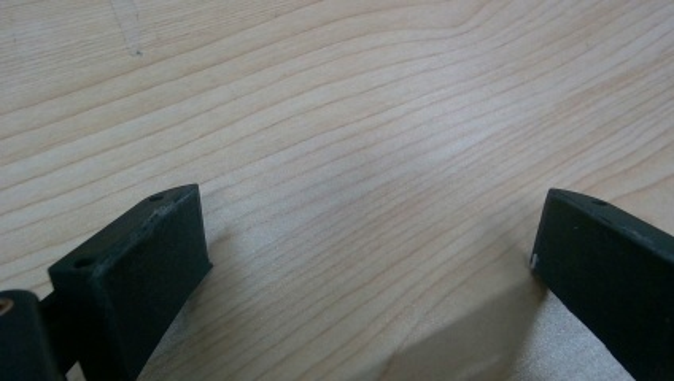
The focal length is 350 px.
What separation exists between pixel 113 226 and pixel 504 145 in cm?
11.5

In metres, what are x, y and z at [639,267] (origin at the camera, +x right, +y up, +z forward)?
(0.055, -0.014, 0.062)

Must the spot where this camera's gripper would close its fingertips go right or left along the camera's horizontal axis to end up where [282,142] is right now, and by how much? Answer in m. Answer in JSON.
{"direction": "left", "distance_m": 0.028}

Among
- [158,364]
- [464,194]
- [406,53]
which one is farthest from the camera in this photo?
[406,53]

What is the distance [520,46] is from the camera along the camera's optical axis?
0.449ft

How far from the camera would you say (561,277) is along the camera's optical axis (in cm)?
8.0

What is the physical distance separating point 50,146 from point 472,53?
0.511ft

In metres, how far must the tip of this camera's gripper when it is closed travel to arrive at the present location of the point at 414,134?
0.032

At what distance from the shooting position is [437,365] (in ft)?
0.292

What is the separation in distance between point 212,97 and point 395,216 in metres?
0.077

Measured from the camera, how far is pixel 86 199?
0.107 metres

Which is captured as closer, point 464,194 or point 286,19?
point 464,194

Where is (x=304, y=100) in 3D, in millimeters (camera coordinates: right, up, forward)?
(-12, 32, 124)

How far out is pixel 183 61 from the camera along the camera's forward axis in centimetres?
13.1

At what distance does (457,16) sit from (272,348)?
143mm

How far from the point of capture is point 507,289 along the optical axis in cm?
9.7

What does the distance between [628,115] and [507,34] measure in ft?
0.176

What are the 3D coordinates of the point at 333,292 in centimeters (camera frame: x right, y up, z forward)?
(-0.1, -2.8, 9.6)

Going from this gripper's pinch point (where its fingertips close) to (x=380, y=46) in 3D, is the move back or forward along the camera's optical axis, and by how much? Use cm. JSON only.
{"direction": "forward", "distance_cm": 2.2}

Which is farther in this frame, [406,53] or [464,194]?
[406,53]

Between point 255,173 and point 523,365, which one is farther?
point 255,173

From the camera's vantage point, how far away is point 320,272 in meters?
0.098

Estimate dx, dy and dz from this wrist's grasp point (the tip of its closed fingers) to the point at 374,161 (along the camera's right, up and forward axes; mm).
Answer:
(3, 17, 0)

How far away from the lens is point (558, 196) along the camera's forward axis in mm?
80

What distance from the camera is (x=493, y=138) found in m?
0.118

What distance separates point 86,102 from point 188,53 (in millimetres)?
40

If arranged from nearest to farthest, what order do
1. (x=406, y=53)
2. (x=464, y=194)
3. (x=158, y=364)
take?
(x=158, y=364)
(x=464, y=194)
(x=406, y=53)
